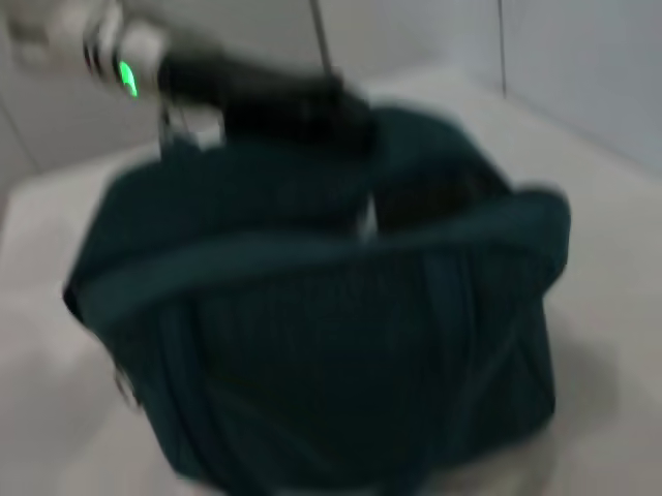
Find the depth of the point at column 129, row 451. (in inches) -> 17.7 in.
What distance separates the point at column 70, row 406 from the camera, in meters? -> 0.492 m.
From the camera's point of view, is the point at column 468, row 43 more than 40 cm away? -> Yes.
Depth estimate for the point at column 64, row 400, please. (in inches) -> 19.6 in.
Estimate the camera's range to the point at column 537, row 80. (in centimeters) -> 69.7 cm.
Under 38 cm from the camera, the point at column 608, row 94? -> No.
